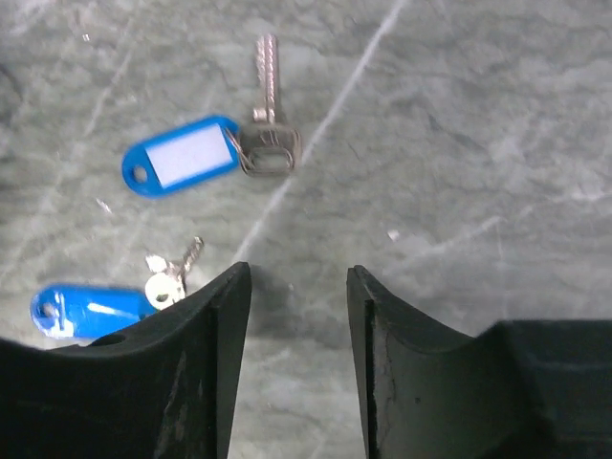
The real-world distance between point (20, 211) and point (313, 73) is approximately 12.5 centimetres.
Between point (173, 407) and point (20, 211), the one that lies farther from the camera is point (20, 211).
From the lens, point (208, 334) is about 9.2 centimetres away.
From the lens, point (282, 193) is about 15.1 centimetres away.
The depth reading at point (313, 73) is 14.4 centimetres.
